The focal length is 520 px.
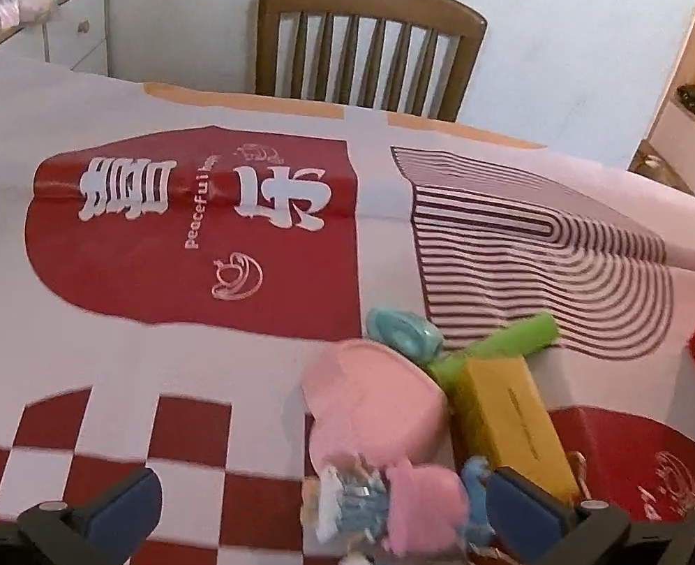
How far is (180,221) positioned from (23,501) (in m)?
0.189

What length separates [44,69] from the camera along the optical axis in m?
0.462

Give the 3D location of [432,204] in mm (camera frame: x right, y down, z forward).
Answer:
(56, -52, 344)

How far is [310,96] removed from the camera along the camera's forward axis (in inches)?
42.09

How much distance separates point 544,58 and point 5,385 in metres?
1.187

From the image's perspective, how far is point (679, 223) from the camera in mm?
435

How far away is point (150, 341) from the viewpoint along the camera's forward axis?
0.789 feet

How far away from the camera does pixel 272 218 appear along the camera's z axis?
322mm

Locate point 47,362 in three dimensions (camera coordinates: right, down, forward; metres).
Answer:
(-0.145, 0.035, 0.221)

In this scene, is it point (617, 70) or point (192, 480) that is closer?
point (192, 480)

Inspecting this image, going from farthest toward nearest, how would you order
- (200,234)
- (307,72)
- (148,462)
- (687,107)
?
(687,107)
(307,72)
(200,234)
(148,462)

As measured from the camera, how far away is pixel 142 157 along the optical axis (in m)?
0.333

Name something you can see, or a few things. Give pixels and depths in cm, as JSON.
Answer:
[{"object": "brown wooden slat-backed chair", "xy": [371, 47], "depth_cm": 103.3}, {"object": "small white drawer cabinet", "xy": [79, 33], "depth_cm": 79.2}]

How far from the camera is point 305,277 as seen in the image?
291 millimetres

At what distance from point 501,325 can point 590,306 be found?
80 millimetres

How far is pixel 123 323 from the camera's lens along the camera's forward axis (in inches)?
9.66

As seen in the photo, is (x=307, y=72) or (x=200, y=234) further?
(x=307, y=72)

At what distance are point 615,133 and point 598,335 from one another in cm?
112.2
